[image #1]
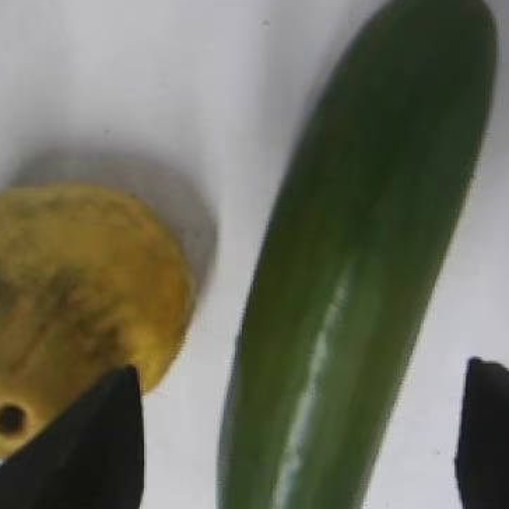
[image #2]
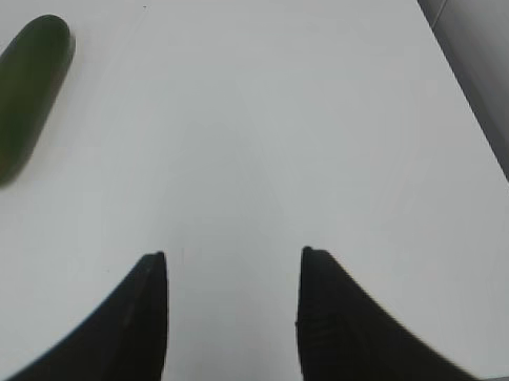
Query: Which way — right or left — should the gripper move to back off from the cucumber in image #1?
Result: left
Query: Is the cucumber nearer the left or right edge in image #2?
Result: left
